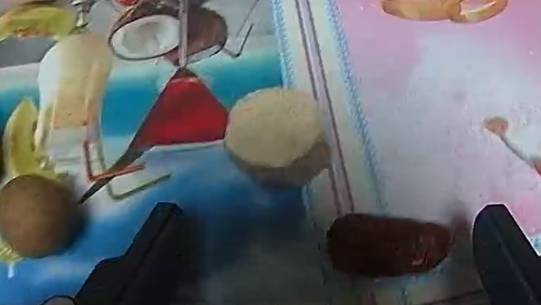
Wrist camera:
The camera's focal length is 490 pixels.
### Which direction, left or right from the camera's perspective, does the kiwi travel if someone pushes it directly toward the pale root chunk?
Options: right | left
right

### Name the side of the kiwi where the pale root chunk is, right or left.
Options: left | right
right

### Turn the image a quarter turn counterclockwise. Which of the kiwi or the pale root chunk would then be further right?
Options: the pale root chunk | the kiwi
the kiwi

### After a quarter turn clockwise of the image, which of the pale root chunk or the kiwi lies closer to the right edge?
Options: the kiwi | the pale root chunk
the pale root chunk

